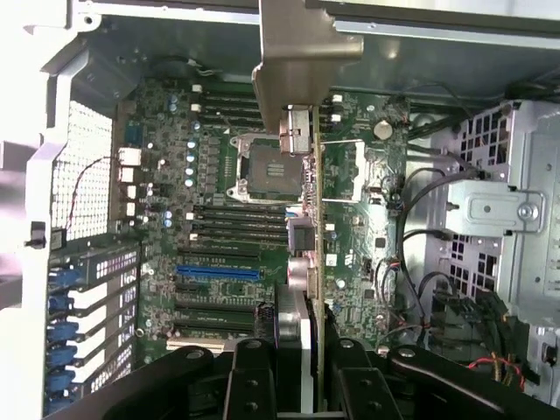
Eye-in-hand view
What's the depth to the spot at pixel (x=538, y=76)? (in cm)

29.2 centimeters

For the spot at pixel (x=192, y=157) and the spot at pixel (x=125, y=66), whose distance to the camera is larger?

the spot at pixel (x=192, y=157)

In terms of distance to the camera, which is greater: the spot at pixel (x=311, y=291) or the spot at pixel (x=57, y=44)?

the spot at pixel (x=57, y=44)

What's the distance to the spot at pixel (x=381, y=220) from the camera position? (in cm)

37.9 centimeters

